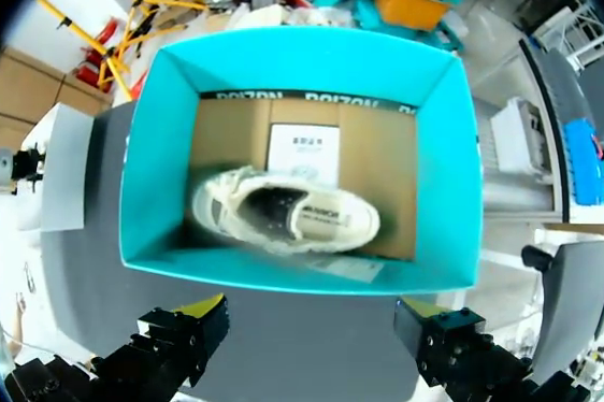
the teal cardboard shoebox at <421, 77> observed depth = 24.8 centimeters.
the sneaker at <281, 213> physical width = 8.7 centimeters.
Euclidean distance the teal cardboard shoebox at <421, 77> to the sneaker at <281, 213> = 27.0 centimeters.
